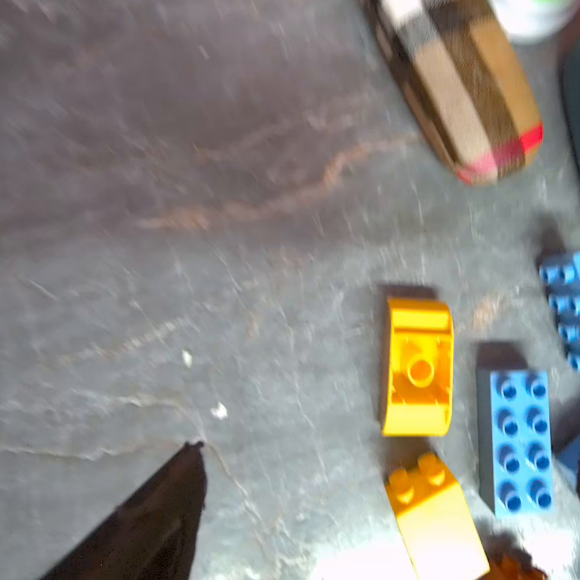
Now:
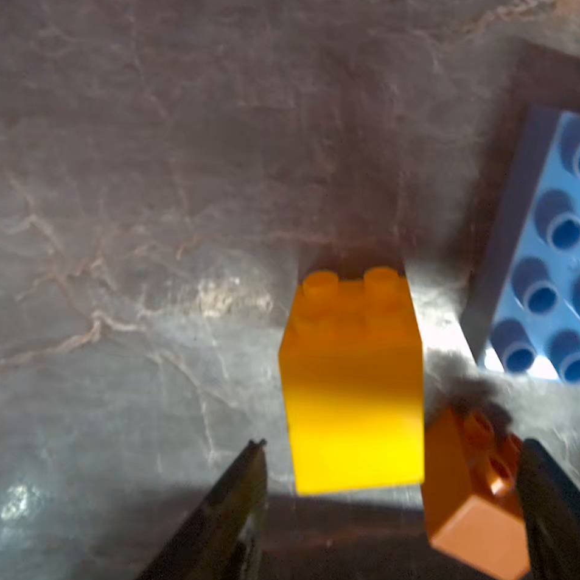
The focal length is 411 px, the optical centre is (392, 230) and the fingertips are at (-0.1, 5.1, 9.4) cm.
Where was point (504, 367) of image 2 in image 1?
[508, 510]
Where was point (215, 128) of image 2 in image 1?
[336, 422]
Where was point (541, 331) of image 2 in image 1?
[520, 483]
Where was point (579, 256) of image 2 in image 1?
[522, 437]
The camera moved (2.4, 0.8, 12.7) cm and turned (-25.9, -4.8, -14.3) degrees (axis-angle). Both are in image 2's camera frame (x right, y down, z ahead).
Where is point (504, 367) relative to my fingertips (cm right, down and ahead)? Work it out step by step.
Same point in image 1: (508, 510)
Lens distortion: small, but non-square pixels can throw off triangulation
Estimated depth ~ 10.6 cm
Right of the camera ~ 2.9 cm
Down from the camera ~ 3.3 cm
Offset = (right, down, depth) - fingertips = (2.9, 3.3, 10.6) - (-0.1, 5.1, 9.4) = (3.0, -1.8, 1.2) cm
Would the fingertips close on that exact spot? no
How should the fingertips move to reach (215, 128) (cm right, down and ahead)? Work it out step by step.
Same point in image 1: (336, 422)
Lens distortion: small
Corrected for the turn = (336, 422) rotated by (25.9, 4.8, 14.3) degrees = (355, 211)
Parallax in x = 355 - 215 = 140 px
Pixels from centre = 355 - 392 = -37 px
Depth = (focal length * move right - pixels from centre * move ahead) / parallax = (411 * 2.4 - (-37) * 12.7) / 140 = (986.4 - (-469.9)) / 140 = 1456.3 / 140 = 10.4 cm
Right of the camera ~ -4.5 cm
Down from the camera ~ -2.4 cm
Offset = (right, down, depth) - fingertips = (-4.5, -2.4, 10.4) - (-0.1, 5.1, 9.4) = (-4.4, -7.5, 1.0) cm
Would the fingertips close on that exact spot? no
